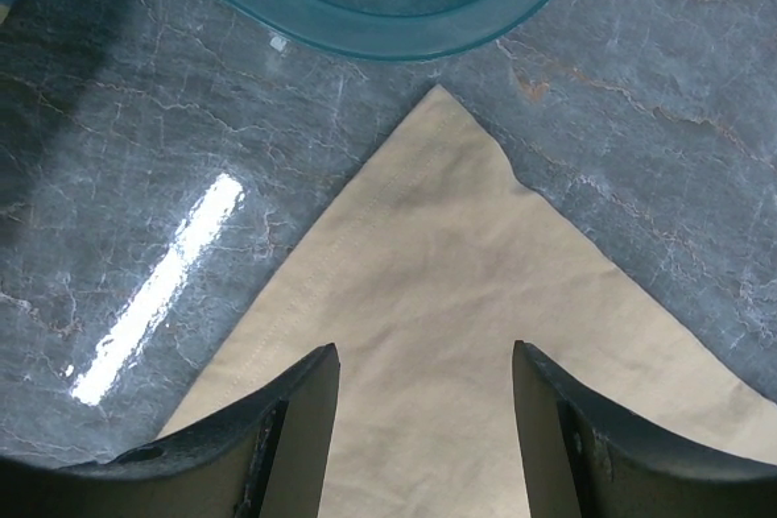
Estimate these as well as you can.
Prompt: What's the remaining forward stroke to the tan cloth at column 435, row 264? Round it. Tell me briefly.
Response: 0.09 m from the fingertips.

